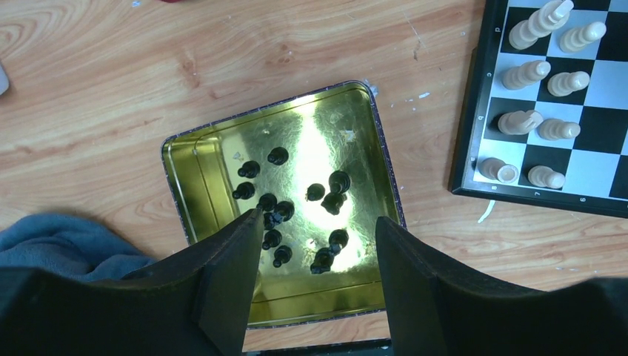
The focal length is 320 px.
How far should you strafe to line up with the board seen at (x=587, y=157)?
(A) left by 7.7 inches
(B) right by 7.7 inches
B
Measure the gap from the fingertips to the glossy yellow-green tray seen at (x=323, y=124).
(A) 10.3 inches
(B) 5.6 inches
B
How far must I push the gripper forward so the fingertips line up with the board?
(A) 3.3 inches
(B) 4.7 inches
(C) 6.7 inches
A
